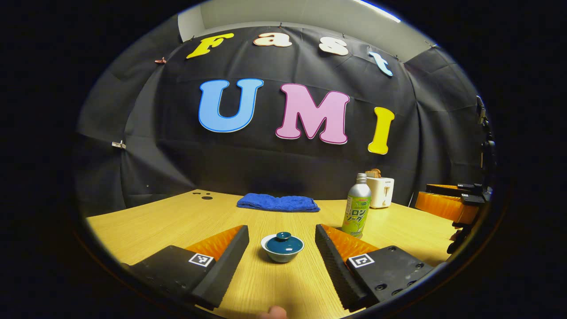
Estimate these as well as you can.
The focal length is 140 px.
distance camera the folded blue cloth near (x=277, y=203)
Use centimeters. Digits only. 64.5
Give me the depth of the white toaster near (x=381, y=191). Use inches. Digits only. 19.9
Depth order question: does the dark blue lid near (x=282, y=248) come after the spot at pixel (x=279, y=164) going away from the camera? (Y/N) N
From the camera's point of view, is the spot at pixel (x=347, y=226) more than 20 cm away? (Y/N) Y
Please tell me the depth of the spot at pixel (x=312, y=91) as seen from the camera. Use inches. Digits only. 25.2
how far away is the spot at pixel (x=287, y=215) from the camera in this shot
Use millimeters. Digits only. 520
